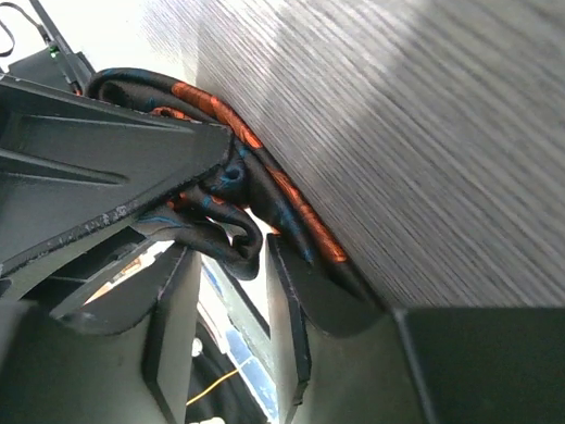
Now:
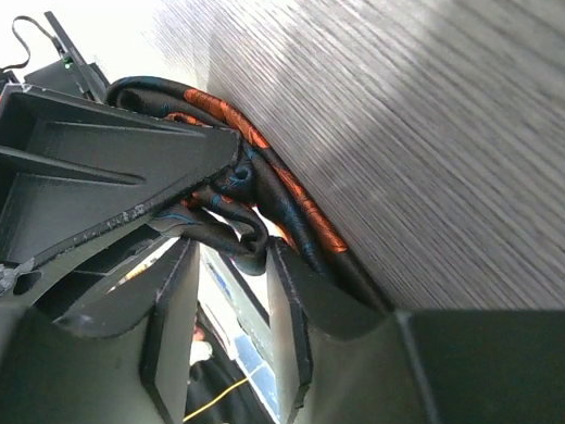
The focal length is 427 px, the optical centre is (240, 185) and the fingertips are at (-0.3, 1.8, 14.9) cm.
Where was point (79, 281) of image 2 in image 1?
[57, 288]
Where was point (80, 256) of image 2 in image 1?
[55, 261]
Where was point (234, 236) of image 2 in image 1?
[225, 240]
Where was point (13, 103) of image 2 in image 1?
out of view
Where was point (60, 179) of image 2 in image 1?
[35, 178]
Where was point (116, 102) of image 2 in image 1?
[98, 95]
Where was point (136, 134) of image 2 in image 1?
[119, 129]
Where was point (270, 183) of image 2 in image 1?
[263, 184]
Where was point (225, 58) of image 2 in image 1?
[213, 47]
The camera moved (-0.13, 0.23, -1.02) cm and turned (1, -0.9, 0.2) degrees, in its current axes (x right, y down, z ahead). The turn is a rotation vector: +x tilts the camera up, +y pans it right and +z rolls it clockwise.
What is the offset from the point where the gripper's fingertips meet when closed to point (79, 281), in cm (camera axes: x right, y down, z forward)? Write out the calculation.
Same point in image 1: (57, 288)
Lens distortion: small
Without the rotation = (57, 288) rotated by (-1, 0.9, -0.2) degrees = (64, 296)
Parallax in x = 64 - 79 = -15 px
Pixels from centre = 64 - 240 = -176 px
Depth = (focal length * move right - pixels from centre * move ahead) / parallax = (427 * (-0.13) - (-176) * (-1.02)) / (-15) = (-55.51 - 179.52) / (-15) = -235.03 / (-15) = 15.7 cm
Right of the camera = (x - centre x) * depth / focal length = (79 - 240) * 15.7 / 427 = -5.9 cm
Down from the camera = (y - centre y) * depth / focal length = (281 - 185) * 15.7 / 427 = 3.5 cm
Offset = (right, down, depth) - fingertips = (-5.9, 3.5, 15.7) - (-0.3, 1.8, 14.9) = (-5.6, 1.7, 0.8) cm
Would closing now pinch that exact spot? no
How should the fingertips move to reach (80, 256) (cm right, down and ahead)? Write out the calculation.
Same point in image 1: (55, 261)
Lens distortion: small, but the point shifts too little to triangulate reliably
Depth ≈ 13.6 cm
Right of the camera = (x - centre x) * depth / focal length = (80 - 240) * 13.6 / 427 = -5.1 cm
Down from the camera = (y - centre y) * depth / focal length = (256 - 185) * 13.6 / 427 = 2.3 cm
Offset = (right, down, depth) - fingertips = (-5.1, 2.3, 13.6) - (-0.3, 1.8, 14.9) = (-4.8, 0.5, -1.3) cm
Would closing now pinch that exact spot? maybe
